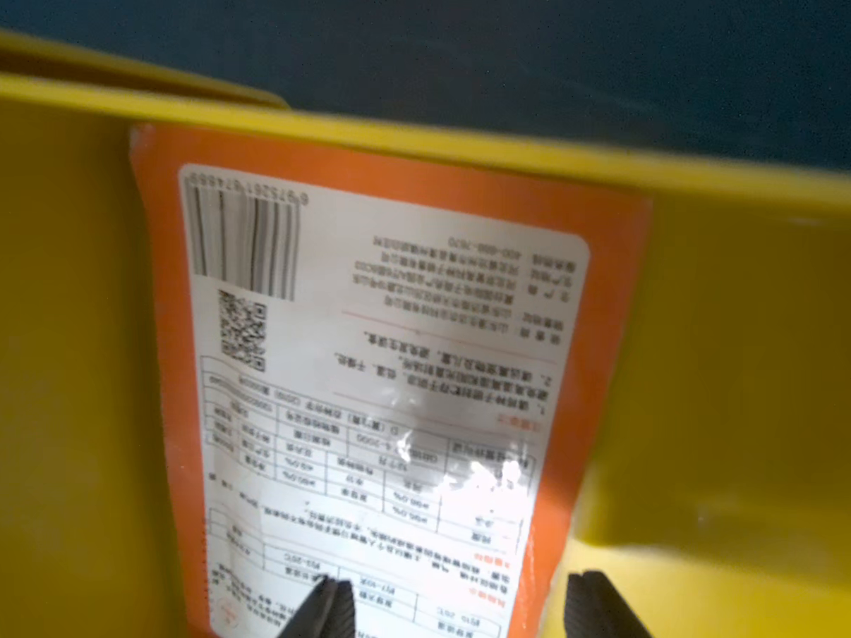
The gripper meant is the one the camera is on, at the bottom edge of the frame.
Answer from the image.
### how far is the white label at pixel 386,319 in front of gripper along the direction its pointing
Approximately 2.1cm.

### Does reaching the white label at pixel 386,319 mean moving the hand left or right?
Left.

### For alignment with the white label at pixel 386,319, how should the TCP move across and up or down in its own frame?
1.7cm left, then 5.2cm up.

